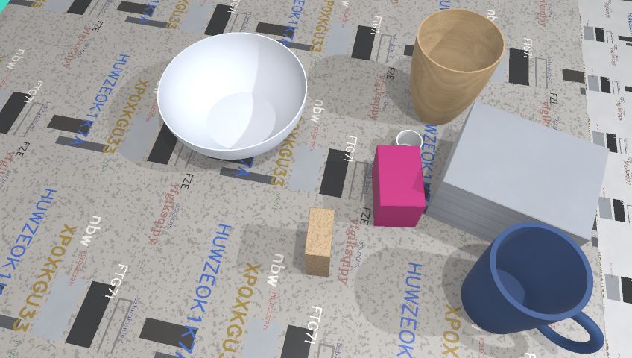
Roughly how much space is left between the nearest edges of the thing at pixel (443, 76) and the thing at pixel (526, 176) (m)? 0.011 metres
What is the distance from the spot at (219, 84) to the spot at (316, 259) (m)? 0.281 metres
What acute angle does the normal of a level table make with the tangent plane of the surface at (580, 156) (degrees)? 90°
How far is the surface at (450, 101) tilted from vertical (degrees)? 6°
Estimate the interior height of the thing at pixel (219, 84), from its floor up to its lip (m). 0.064 metres
